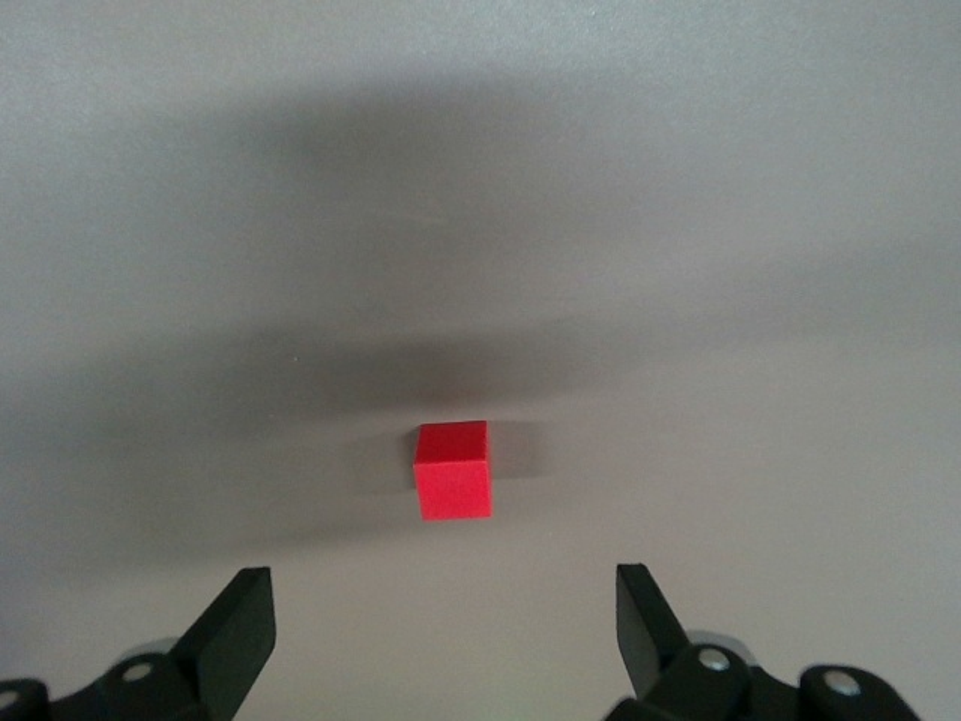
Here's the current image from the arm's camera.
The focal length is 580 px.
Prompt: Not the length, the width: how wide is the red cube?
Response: About 3.5 cm, judging by the image.

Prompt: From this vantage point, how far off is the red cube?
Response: The red cube sits about 27.5 cm away.

